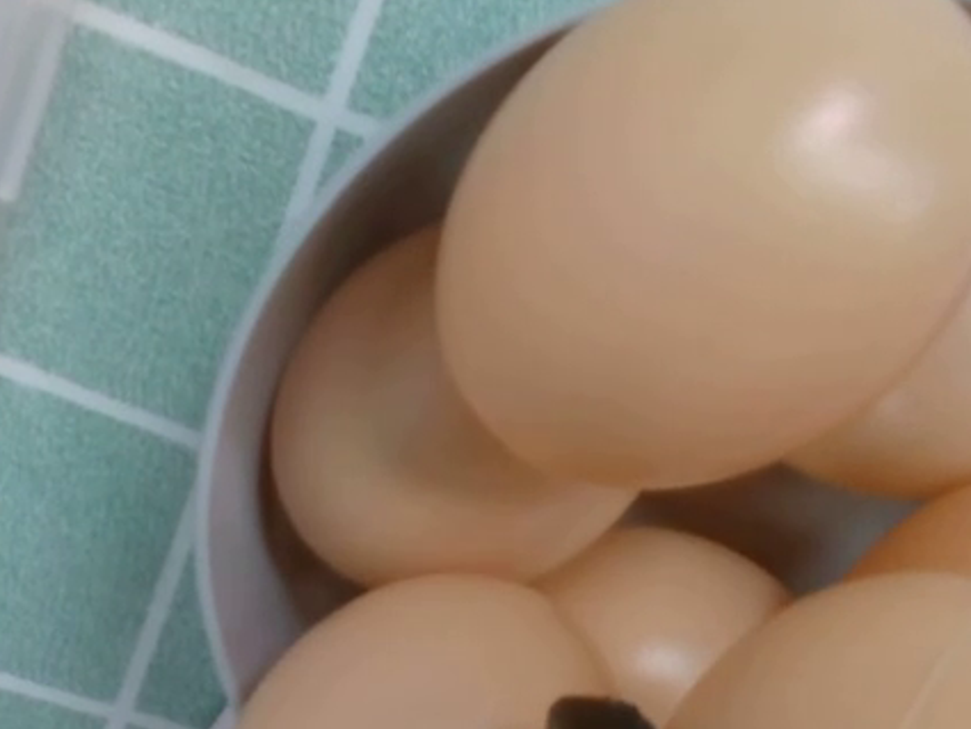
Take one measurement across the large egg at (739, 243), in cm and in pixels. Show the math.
True size: about 3.9 cm
Edge pixels: (602, 14), (844, 417)
Size in pixels = sqrt((844 - 602)^2 + (417 - 14)^2) = 470 px
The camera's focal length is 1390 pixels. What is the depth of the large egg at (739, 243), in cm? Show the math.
Distance from the camera = focal length * true size / size in pixels = 1390 * 3.9 / 470 = 11.5 cm
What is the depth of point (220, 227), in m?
0.181
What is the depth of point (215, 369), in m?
0.188
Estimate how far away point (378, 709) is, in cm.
13.2
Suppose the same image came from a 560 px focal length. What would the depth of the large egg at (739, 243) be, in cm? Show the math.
Distance from the camera = focal length * true size / size in pixels = 560 * 3.9 / 470 = 4.6 cm
